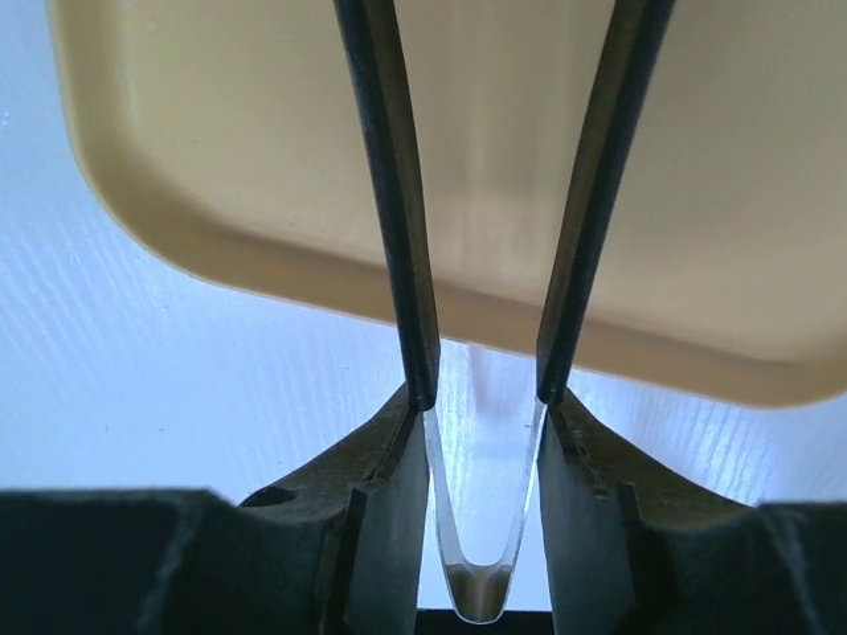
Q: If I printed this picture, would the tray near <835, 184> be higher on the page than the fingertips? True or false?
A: True.
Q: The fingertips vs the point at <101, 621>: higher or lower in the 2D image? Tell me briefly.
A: In the 2D image, the fingertips appear higher than the point at <101, 621>.
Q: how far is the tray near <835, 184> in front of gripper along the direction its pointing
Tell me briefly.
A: Along the tool axis, the tray near <835, 184> sits beyond the tool tip by 0.037 meters.
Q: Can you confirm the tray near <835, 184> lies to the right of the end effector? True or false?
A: True.
